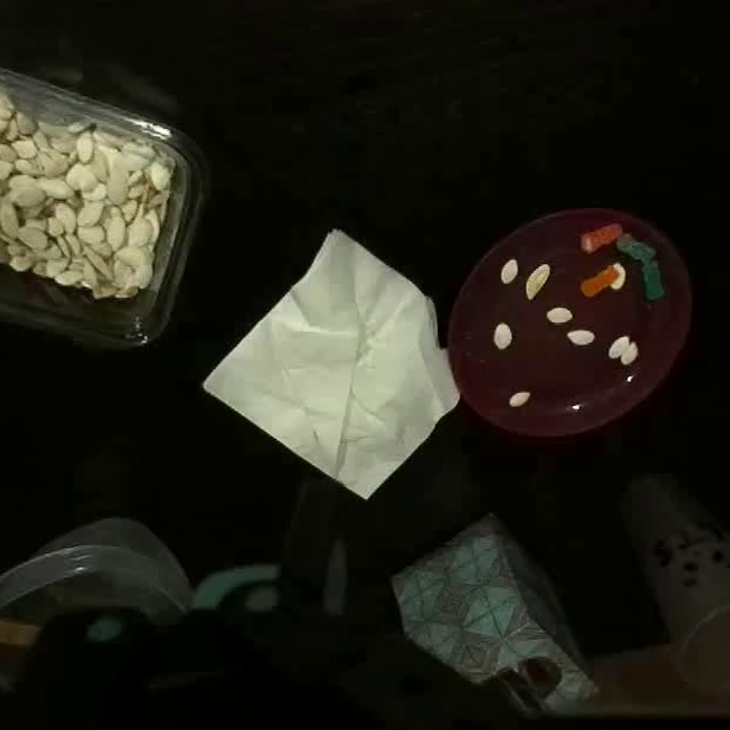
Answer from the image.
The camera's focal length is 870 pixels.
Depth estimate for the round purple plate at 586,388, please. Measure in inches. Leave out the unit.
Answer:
26.5
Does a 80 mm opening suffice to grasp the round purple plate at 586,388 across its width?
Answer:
No.
